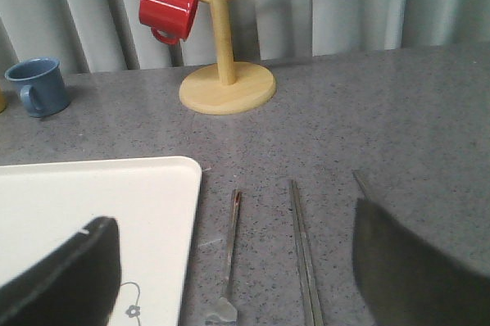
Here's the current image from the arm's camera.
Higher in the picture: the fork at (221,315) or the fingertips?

the fingertips

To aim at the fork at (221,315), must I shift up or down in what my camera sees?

down

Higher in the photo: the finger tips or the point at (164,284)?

the finger tips

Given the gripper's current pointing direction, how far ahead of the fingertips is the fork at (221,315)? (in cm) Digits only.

15.1

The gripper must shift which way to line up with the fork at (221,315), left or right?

left

